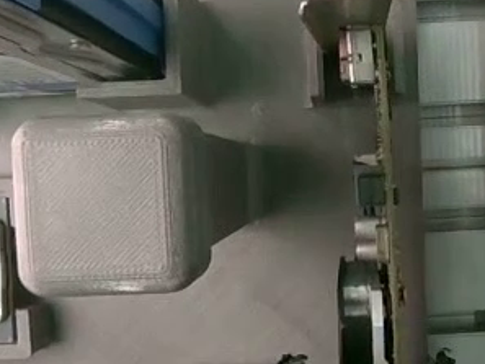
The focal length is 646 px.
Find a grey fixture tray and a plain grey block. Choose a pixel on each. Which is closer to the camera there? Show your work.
Grey fixture tray: pixel (259, 283), depth ≈ 24.2 cm
Plain grey block: pixel (108, 201), depth ≈ 9.9 cm
Depths: 9.9 < 24.2
Closer to the camera: plain grey block
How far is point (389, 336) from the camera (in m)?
0.166
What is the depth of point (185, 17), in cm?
20.6
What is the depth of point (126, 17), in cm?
17.2
